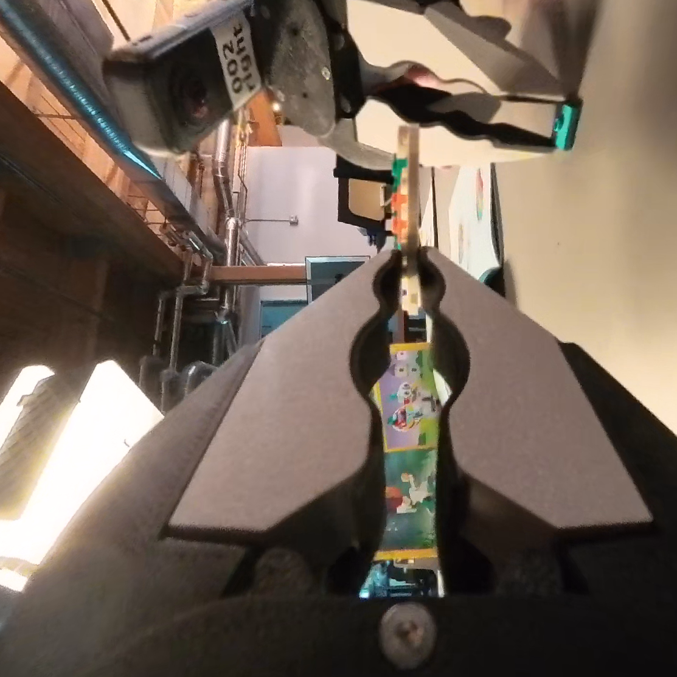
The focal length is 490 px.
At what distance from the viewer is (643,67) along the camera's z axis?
0.394 feet

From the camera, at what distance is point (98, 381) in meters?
0.617

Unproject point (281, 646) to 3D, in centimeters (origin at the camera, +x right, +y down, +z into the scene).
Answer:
(-0.5, 3.0, 5.3)

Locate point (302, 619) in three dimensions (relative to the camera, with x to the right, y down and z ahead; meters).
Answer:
(-0.003, 0.029, 0.055)

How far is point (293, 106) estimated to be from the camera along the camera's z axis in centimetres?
26.1

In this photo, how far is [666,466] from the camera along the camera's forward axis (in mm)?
67

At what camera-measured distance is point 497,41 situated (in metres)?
0.171

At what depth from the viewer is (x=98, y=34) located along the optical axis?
10.994 ft

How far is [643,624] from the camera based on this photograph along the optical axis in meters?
0.049

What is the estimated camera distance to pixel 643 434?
0.072 meters

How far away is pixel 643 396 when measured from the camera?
0.426 ft
